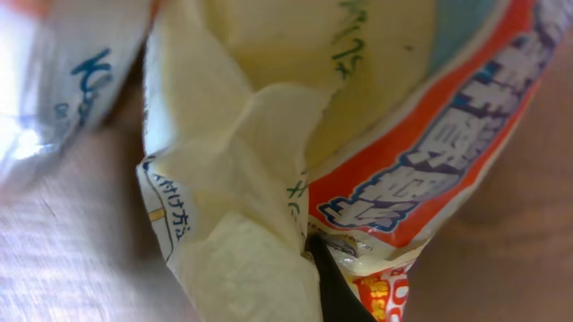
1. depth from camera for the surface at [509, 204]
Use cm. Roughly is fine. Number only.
18
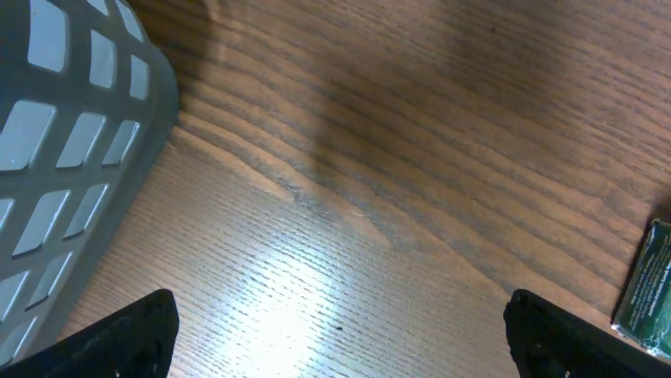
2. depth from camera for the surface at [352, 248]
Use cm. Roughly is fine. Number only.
20
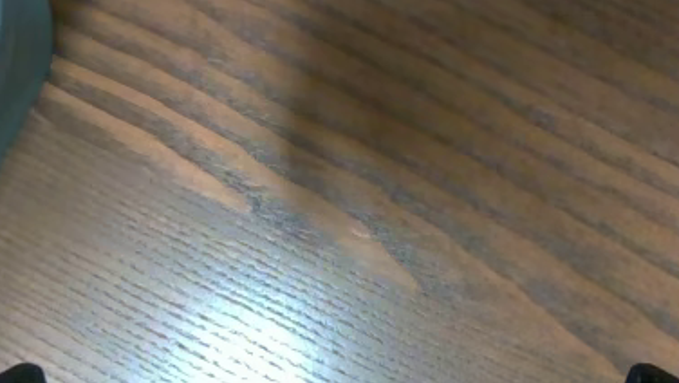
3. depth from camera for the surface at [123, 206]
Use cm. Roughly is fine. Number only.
20
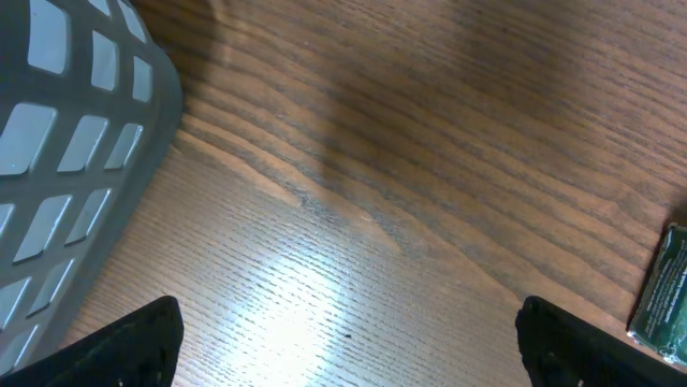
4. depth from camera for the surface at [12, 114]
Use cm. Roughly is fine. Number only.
9
